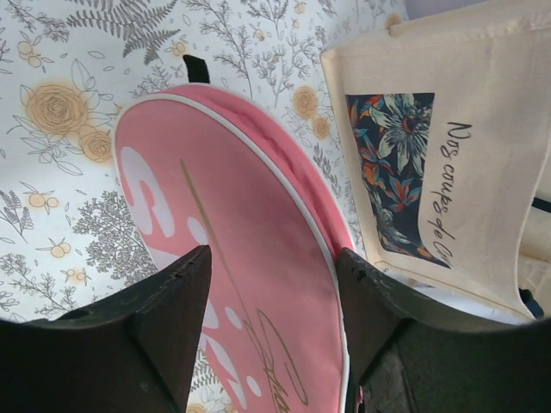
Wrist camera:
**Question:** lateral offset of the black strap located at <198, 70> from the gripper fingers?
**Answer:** My estimate is 7.9 centimeters left.

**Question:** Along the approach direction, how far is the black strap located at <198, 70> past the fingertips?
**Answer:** 24.3 centimeters ahead.

